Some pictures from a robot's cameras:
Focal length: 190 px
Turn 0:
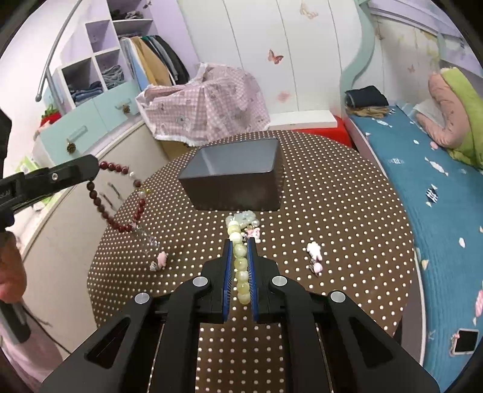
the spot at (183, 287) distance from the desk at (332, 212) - 0.22 metres
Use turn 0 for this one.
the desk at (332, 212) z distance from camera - 0.23 metres
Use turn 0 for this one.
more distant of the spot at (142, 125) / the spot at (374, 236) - The spot at (142, 125)
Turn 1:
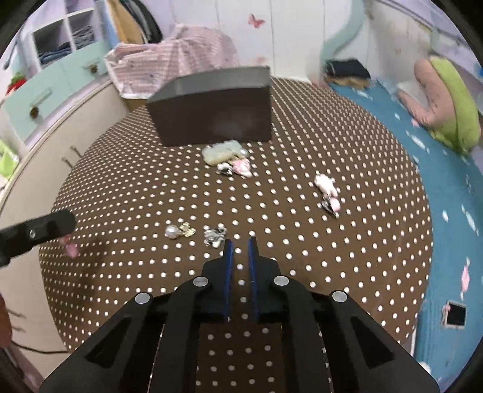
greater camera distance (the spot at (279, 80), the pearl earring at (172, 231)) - The spot at (279, 80)
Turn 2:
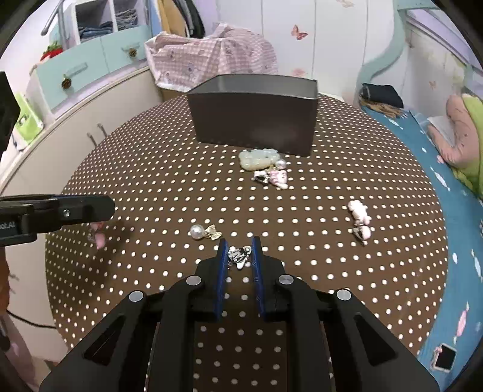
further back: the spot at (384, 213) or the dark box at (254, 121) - The dark box at (254, 121)
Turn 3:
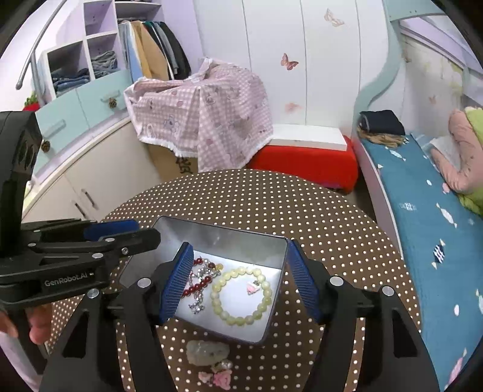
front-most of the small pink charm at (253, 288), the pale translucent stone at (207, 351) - The pale translucent stone
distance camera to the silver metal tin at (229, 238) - 0.19 metres
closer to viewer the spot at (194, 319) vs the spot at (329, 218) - The spot at (194, 319)
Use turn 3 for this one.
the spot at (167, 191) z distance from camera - 0.35 metres
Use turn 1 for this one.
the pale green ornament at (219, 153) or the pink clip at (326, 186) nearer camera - The pink clip
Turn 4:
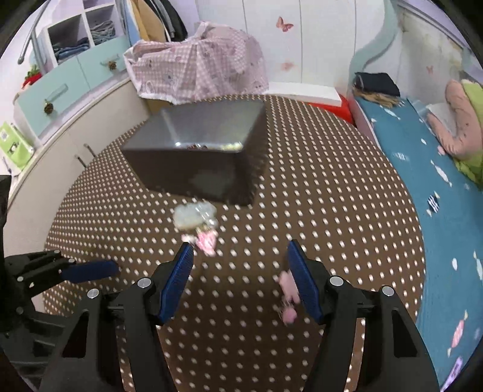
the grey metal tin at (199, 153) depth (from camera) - 0.14 metres
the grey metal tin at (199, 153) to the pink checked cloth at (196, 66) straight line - 0.75 metres
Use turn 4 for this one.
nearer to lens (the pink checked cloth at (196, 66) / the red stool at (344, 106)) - The pink checked cloth
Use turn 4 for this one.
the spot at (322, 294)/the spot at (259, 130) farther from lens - The spot at (259, 130)
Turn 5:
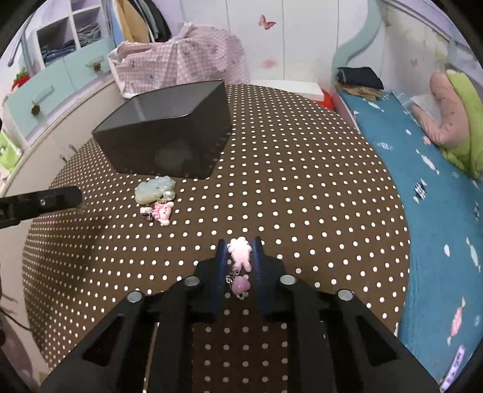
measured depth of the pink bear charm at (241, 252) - 0.12 metres
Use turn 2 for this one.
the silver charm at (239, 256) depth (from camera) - 0.13 metres
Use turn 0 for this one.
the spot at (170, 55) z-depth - 1.07 metres
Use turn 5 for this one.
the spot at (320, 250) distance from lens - 0.12 metres
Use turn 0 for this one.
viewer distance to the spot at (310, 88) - 1.25 metres
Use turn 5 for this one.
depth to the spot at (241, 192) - 0.16 metres
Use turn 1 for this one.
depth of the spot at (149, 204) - 0.18 metres
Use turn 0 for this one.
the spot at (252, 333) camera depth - 0.15 metres
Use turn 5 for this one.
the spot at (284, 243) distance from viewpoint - 0.13 metres
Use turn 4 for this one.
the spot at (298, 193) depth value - 0.19 metres
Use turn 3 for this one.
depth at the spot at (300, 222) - 0.25 metres
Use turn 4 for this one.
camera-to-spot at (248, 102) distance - 0.19 metres
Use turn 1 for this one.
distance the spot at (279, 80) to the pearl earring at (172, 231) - 0.37 metres
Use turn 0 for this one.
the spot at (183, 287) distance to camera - 0.07 metres
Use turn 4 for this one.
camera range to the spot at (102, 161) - 0.30 metres
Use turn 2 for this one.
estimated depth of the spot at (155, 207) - 0.17 metres
